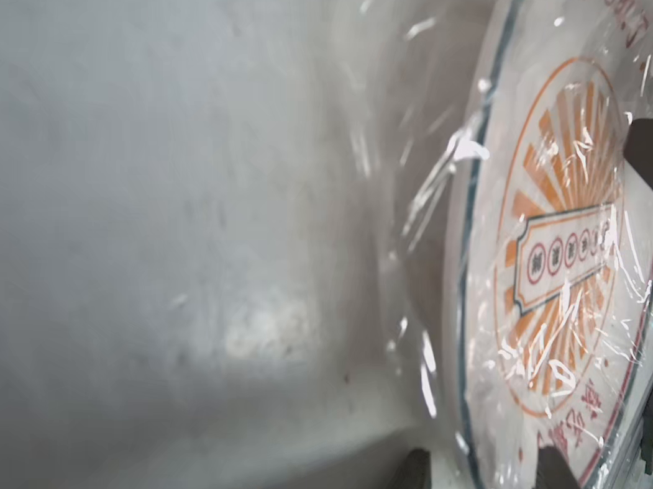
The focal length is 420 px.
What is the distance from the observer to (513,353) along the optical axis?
0.352 ft

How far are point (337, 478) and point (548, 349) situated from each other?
0.255 feet

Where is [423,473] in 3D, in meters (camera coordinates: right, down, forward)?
(0.020, 0.042, 0.084)

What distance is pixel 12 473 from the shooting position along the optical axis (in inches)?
2.11

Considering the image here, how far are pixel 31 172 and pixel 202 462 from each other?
0.04 m

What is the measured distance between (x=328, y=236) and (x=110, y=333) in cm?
2.9

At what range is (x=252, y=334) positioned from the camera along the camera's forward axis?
67 millimetres

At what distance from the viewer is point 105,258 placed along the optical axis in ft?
0.17

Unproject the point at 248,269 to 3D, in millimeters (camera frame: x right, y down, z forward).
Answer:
(-10, 3, 63)

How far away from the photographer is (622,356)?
0.19m

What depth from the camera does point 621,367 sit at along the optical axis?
187 millimetres

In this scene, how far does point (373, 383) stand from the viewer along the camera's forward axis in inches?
3.33

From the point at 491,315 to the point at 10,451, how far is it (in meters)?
0.08

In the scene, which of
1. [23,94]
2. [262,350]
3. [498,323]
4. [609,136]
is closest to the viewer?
[23,94]

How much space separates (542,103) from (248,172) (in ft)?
0.24

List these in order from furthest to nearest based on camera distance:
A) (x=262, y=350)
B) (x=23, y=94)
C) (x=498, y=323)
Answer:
(x=498, y=323), (x=262, y=350), (x=23, y=94)

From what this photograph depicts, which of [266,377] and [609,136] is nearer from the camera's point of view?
[266,377]

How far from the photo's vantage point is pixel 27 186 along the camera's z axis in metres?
0.05

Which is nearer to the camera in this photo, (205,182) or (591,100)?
(205,182)

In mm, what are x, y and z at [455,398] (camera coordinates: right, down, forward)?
(28, 31, 89)

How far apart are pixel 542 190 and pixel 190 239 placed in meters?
0.09

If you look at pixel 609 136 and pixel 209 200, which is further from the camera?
pixel 609 136

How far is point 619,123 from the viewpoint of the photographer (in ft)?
0.42
